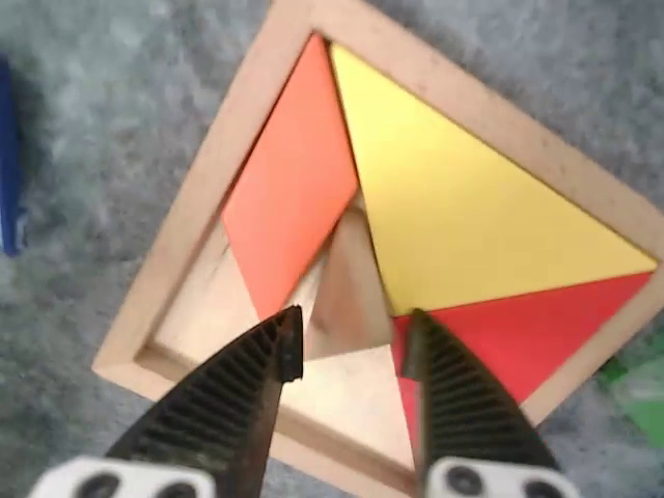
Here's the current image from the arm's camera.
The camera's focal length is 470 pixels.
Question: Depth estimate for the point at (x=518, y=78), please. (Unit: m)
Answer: 0.111

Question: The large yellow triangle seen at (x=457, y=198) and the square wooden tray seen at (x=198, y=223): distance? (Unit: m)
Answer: 0.066

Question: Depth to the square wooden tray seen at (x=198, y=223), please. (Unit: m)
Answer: 0.123

